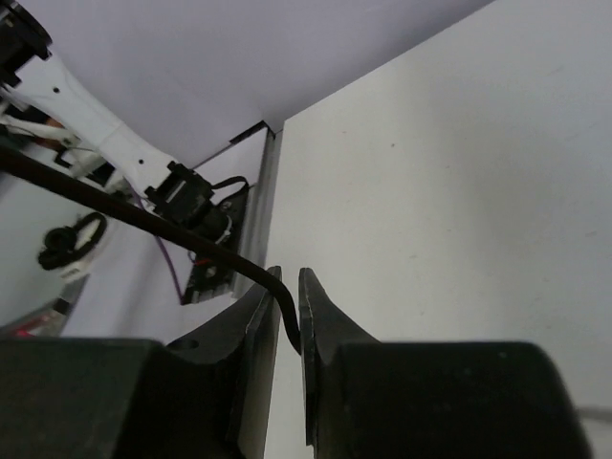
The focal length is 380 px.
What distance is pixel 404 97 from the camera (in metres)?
0.58

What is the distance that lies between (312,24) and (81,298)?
29.22 inches

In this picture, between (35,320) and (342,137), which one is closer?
(342,137)

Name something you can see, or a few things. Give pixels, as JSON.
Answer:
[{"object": "cord", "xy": [143, 222]}]

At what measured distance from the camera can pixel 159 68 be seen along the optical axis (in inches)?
28.91

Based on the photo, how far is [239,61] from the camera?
2.385ft

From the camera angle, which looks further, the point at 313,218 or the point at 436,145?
the point at 313,218

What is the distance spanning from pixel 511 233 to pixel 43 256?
1.01 m

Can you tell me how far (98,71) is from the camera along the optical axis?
2.413 feet

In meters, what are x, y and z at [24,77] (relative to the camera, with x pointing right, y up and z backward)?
(-0.321, 0.179, -0.422)

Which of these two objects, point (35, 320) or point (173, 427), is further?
point (35, 320)

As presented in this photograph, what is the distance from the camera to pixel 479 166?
1.350 feet

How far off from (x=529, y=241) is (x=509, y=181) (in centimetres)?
7.9

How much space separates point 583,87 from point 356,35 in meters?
0.41

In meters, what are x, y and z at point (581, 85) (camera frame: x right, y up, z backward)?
(0.296, 0.161, -0.398)

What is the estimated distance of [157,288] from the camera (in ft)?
2.15

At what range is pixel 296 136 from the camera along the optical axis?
708 mm

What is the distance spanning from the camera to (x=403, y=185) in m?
0.46
